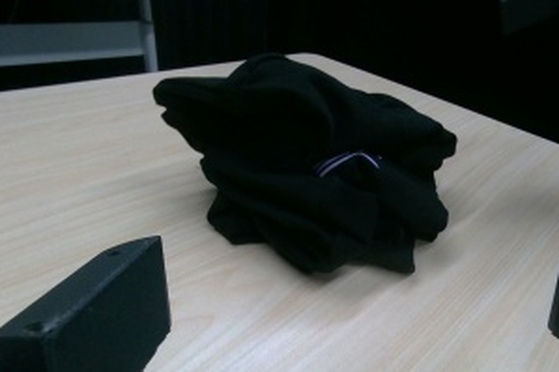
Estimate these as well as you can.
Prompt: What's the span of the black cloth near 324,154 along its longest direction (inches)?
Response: Along its longest axis, the black cloth near 324,154 measures 7.6in.

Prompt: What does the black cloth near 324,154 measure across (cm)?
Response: The black cloth near 324,154 is roughly 10.4cm across.

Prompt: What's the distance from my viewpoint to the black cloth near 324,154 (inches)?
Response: The range from the camera to the black cloth near 324,154 is 9.4in.

